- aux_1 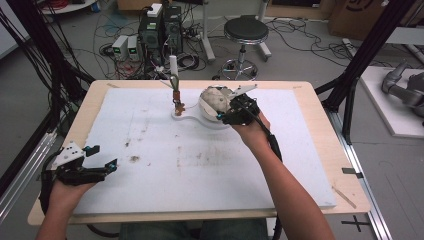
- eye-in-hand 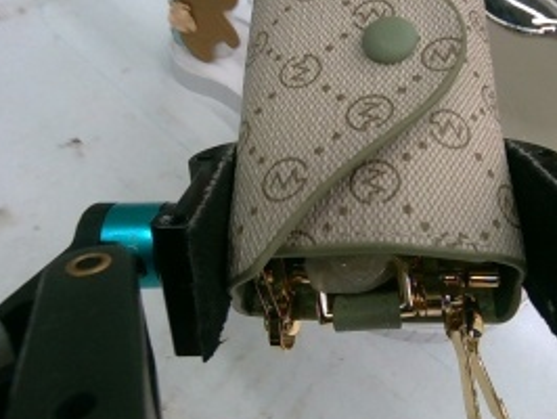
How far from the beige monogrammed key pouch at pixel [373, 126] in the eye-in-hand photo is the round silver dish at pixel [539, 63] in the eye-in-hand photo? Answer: About 4.5 inches.
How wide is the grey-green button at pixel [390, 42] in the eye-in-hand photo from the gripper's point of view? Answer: About 0.4 inches.
